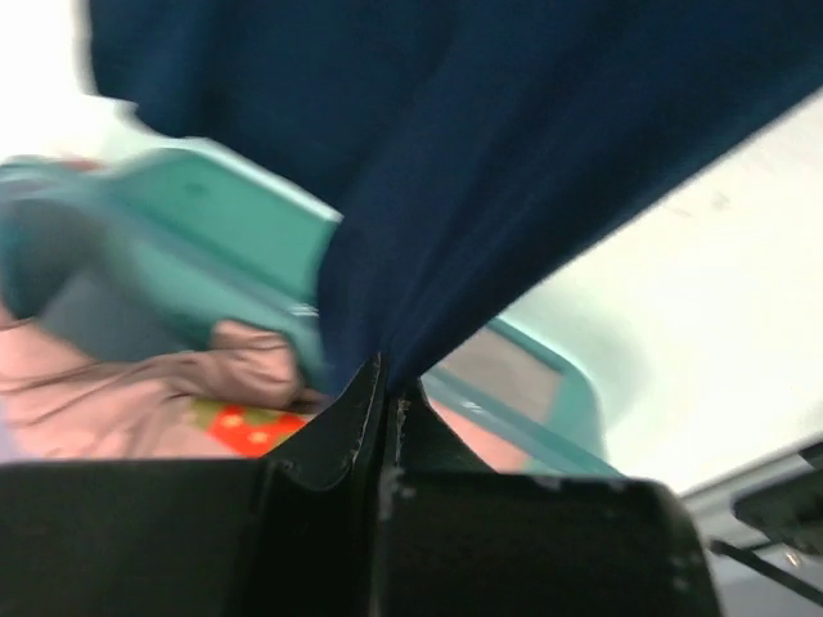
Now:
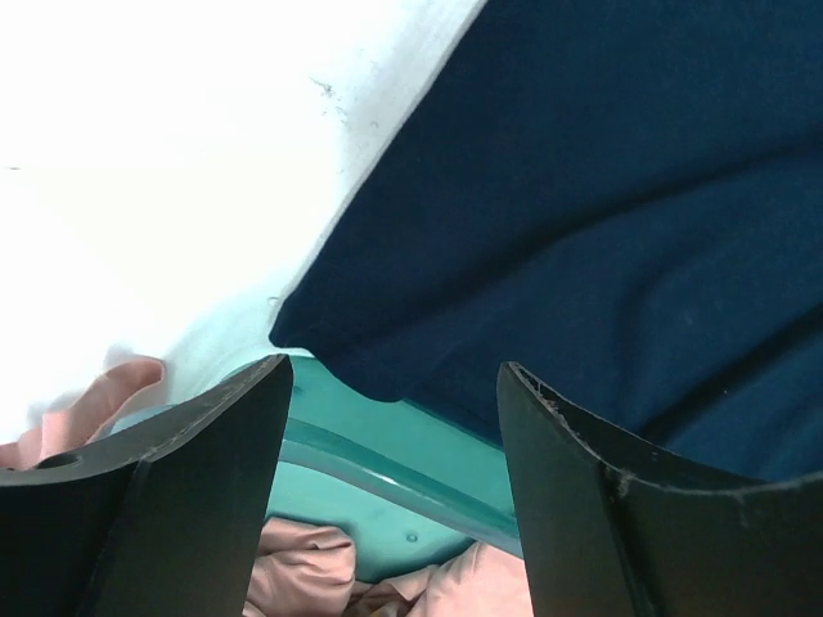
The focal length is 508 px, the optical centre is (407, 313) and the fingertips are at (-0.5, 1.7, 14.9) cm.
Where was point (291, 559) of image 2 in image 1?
[239, 356]
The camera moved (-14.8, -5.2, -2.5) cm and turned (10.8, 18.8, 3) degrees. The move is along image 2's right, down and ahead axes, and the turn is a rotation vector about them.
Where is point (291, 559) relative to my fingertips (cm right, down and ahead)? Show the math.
Match in image 1: (239, 356)
Lens distortion: small
With the camera's turn undone = (239, 356) rotated by (-10.8, -18.8, -3) degrees = (16, 491)
Disparity in x = 16 − 291 = -275 px
Pixels from centre = 16 − 407 = -391 px
Depth = (focal length × move right − pixels from centre × move ahead) / disparity = (508 × (-14.8) − (-391) × (-2.5)) / (-275) = (-7518.4 − 977.5) / (-275) = -8495.9 / (-275) = 30.9 cm
Right of the camera ≈ -7.1 cm
Down from the camera ≈ 15.2 cm
Offset = (right, down, depth) − fingertips = (-7.1, 15.2, 30.9) − (-0.5, 1.7, 14.9) = (-6.6, 13.5, 16.0) cm
Between the fingers? no
